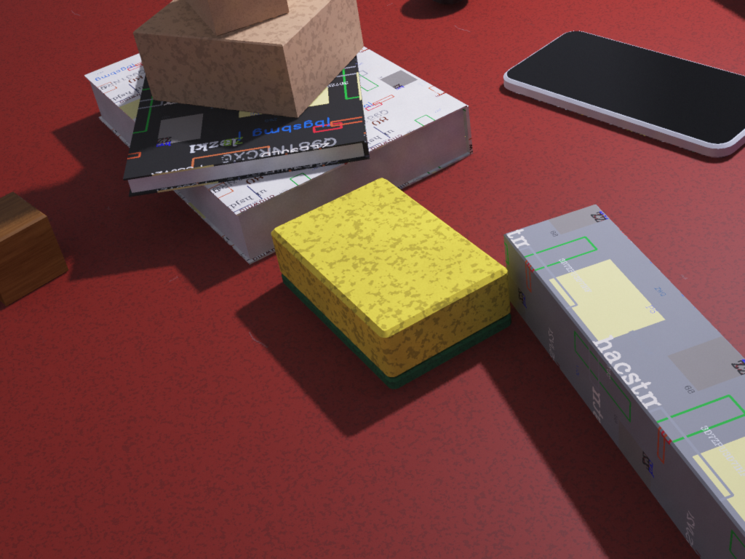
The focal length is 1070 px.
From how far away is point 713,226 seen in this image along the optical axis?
500 millimetres

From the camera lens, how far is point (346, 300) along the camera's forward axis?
446 mm

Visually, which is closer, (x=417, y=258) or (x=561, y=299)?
(x=561, y=299)

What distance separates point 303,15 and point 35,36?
32.3cm

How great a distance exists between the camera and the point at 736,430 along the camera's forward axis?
35.4cm

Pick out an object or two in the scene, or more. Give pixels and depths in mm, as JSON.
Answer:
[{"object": "phone", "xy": [637, 91], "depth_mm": 589}]

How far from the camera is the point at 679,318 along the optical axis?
399 mm

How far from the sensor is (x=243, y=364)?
0.471 m

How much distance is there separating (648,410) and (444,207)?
203 millimetres

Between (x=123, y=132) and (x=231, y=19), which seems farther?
(x=123, y=132)

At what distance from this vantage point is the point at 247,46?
53.5 centimetres

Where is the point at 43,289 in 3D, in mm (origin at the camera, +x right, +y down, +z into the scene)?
(-166, 5, 537)

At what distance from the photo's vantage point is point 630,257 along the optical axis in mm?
431

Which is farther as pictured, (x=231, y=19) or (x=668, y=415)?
(x=231, y=19)

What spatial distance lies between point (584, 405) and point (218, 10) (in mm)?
270

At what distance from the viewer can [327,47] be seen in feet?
1.852

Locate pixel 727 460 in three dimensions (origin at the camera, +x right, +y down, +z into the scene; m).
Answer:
(0.115, 0.058, 0.345)

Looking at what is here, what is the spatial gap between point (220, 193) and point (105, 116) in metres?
0.170
